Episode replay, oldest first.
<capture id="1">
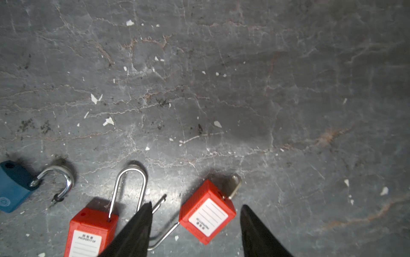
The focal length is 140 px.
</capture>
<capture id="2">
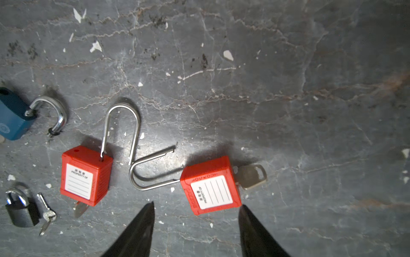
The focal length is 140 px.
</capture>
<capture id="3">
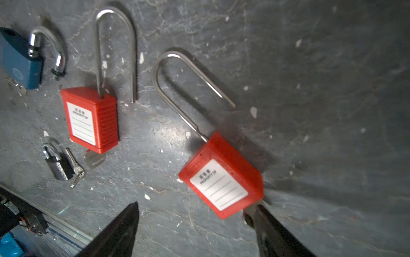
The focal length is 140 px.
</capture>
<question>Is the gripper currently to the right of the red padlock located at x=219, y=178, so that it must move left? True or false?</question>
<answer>false</answer>
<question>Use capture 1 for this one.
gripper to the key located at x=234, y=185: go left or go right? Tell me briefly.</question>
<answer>From what I can see, right.</answer>
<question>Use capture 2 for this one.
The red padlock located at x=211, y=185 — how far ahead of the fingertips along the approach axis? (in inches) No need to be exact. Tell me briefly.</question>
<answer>The red padlock located at x=211, y=185 is 1 inch ahead.</answer>
